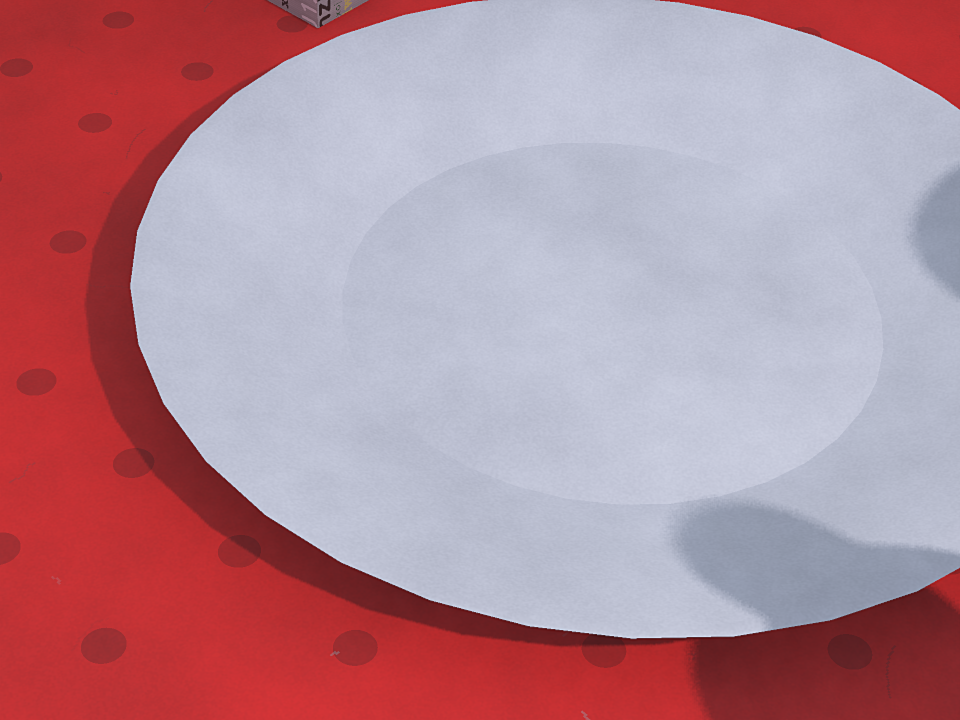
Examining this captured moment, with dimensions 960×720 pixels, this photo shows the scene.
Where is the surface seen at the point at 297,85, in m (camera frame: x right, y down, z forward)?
(-0.050, -0.075, 0.499)

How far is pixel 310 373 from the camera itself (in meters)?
0.431

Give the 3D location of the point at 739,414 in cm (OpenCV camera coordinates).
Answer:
(6.2, 1.3, 43.2)

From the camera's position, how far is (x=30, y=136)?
507 mm

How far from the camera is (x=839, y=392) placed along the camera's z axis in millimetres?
439

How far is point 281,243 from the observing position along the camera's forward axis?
46.3 cm

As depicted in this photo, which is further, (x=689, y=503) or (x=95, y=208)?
(x=95, y=208)

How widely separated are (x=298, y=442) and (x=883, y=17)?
264 millimetres

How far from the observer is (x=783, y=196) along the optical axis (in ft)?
1.621

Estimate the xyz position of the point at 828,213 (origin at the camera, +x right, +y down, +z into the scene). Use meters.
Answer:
(0.093, -0.039, 0.488)

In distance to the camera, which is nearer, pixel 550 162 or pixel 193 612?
pixel 193 612

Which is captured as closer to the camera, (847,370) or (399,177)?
(847,370)

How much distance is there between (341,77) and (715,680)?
210 millimetres

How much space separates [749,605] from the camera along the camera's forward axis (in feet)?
1.219

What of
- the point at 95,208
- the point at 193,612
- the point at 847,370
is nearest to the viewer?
the point at 193,612

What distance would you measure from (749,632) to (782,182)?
0.559 feet

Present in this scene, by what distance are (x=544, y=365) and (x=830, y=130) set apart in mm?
121

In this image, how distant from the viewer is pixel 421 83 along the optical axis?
510 mm

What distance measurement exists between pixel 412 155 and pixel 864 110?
12.6 cm

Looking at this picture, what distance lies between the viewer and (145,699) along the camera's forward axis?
37.1 centimetres

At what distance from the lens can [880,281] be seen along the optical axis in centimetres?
46.8

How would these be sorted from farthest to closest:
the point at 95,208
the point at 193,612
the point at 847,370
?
1. the point at 95,208
2. the point at 847,370
3. the point at 193,612

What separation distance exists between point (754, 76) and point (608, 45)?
4.3 centimetres
